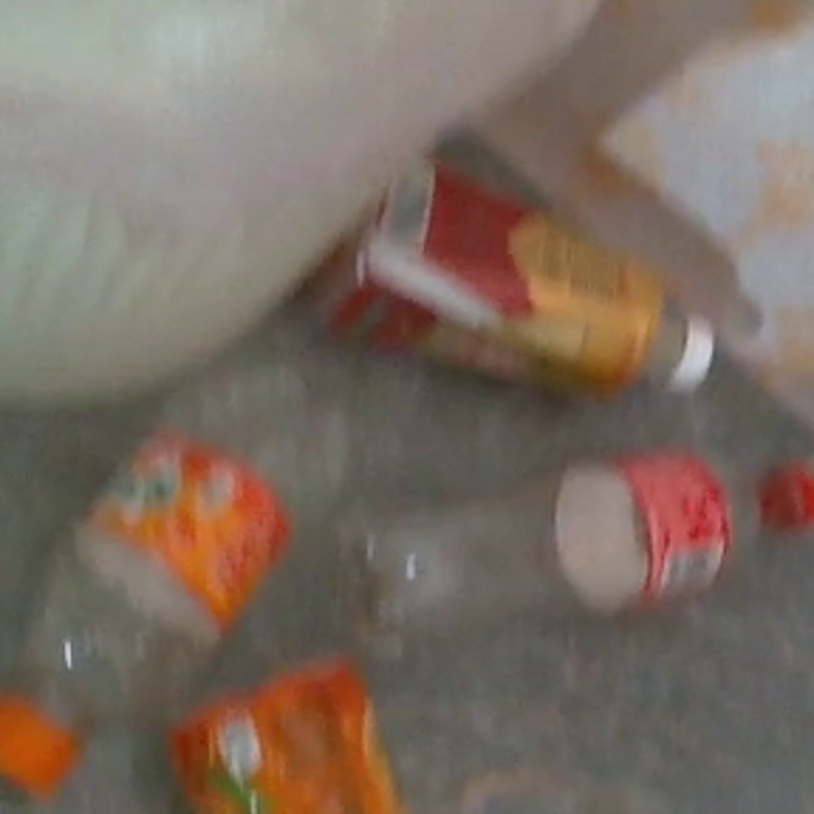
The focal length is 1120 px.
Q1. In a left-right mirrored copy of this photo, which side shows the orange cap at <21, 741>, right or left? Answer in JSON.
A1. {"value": "right"}

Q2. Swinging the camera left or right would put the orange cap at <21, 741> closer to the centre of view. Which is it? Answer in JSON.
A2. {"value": "left"}

